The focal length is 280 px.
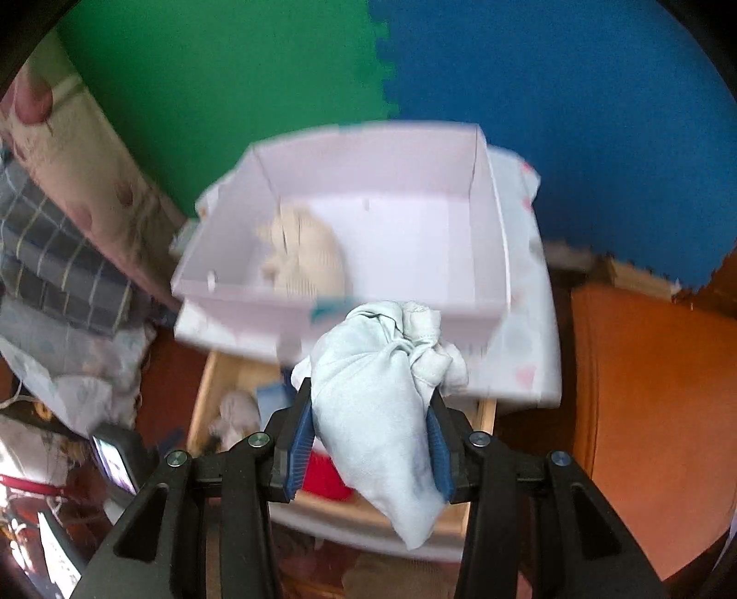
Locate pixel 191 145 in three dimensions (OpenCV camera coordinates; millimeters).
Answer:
(-427, -401, 496)

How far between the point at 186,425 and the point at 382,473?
928 millimetres

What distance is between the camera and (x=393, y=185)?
0.35m

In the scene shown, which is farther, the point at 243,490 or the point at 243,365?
the point at 243,365

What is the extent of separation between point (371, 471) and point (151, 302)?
0.90 meters

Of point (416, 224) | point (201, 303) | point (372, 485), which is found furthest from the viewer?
point (416, 224)

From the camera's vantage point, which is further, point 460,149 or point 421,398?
point 460,149

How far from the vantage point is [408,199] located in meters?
0.35

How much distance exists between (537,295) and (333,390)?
11.09 inches

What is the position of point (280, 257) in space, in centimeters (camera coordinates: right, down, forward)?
(-9.2, -5.6, 28.4)

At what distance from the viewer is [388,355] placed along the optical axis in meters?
0.10

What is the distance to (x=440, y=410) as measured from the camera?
9.2cm

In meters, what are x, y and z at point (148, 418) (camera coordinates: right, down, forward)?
(-0.811, 0.397, 0.754)

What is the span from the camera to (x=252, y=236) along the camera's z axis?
338 millimetres

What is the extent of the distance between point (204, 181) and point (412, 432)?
31.03 inches

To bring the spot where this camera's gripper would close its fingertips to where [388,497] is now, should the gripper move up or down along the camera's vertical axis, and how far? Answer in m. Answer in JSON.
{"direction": "down", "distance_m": 0.024}

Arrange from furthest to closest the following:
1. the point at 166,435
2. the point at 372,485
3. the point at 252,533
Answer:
the point at 166,435 → the point at 372,485 → the point at 252,533

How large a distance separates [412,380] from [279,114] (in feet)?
1.86

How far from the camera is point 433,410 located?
0.09 m

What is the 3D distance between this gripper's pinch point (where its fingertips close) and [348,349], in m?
0.03

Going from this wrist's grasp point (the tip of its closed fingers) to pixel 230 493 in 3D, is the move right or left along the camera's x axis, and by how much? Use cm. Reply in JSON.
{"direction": "left", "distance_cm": 3.4}

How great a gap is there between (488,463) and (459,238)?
0.957 feet

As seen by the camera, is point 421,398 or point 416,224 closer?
point 421,398

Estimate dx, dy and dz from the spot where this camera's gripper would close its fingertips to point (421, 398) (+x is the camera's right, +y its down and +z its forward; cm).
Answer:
(1.9, -0.4, -3.0)

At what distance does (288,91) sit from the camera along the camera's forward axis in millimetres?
391

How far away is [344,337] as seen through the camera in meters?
0.11

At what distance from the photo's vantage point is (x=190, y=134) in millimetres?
468
